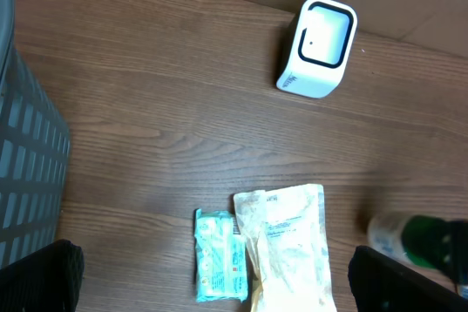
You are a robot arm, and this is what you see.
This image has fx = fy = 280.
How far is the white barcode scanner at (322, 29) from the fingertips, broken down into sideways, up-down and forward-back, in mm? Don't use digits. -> right: one hundred fifty-nine millimetres / up: sixty millimetres / forward: three hundred eighty-four millimetres
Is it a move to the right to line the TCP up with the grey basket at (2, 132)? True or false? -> false
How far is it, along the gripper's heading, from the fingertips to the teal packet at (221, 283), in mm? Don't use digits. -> one hundred ninety-eight millimetres
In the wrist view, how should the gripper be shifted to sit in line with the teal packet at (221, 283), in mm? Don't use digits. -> right: eleven millimetres / down: two hundred fifty-one millimetres
